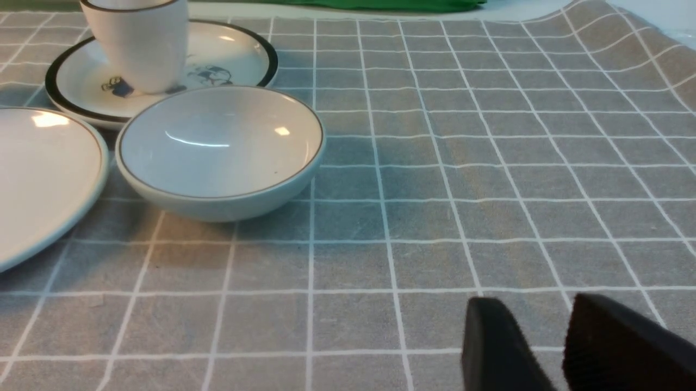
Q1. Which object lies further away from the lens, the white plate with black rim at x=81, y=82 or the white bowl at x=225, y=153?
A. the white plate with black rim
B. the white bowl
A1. A. the white plate with black rim

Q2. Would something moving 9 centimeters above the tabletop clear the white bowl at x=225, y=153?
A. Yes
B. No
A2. A. Yes

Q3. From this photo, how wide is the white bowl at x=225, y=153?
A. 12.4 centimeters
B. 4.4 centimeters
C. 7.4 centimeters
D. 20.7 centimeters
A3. A. 12.4 centimeters

